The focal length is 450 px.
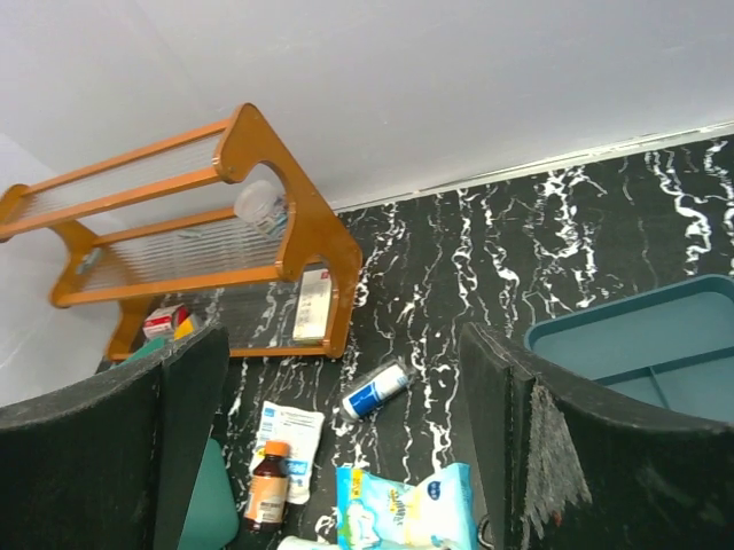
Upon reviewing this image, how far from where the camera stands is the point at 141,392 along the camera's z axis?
0.089 m

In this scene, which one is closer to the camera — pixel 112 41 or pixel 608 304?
pixel 608 304

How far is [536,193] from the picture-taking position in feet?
2.127

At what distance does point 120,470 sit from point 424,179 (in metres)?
0.711

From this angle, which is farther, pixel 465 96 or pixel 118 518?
pixel 465 96

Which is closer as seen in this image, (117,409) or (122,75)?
(117,409)

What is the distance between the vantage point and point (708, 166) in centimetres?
55.5

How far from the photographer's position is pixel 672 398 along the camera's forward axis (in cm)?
43.2

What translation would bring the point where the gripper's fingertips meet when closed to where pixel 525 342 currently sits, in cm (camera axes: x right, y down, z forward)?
(18.6, 5.4, 35.7)

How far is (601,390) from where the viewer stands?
0.287 feet

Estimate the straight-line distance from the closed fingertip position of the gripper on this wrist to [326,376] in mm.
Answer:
499

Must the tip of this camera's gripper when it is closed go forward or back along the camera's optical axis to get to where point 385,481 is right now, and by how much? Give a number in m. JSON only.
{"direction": "forward", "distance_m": 0.347}

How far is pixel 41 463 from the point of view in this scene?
0.198ft

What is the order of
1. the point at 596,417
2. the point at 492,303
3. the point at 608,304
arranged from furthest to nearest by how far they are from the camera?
the point at 492,303, the point at 608,304, the point at 596,417

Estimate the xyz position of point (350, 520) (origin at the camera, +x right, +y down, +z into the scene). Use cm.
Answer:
(-1.9, 26.8, 49.6)

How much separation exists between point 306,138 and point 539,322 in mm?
453

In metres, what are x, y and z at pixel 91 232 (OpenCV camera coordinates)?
(-0.503, -0.086, 0.813)

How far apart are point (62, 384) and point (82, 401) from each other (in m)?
0.944

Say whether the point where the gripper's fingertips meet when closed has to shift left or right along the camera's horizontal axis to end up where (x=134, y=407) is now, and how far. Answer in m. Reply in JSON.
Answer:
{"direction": "left", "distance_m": 0.036}

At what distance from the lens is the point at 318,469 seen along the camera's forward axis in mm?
561

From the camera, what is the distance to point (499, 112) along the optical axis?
0.632 m

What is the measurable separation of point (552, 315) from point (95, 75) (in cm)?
74.8

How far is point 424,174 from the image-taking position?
0.746 m

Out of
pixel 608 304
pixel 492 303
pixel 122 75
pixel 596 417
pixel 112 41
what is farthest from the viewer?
pixel 122 75

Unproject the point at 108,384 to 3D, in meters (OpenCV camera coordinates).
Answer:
(-0.051, 0.021, 0.089)

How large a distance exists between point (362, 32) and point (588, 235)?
15.26 inches

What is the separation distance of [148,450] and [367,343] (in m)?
0.545
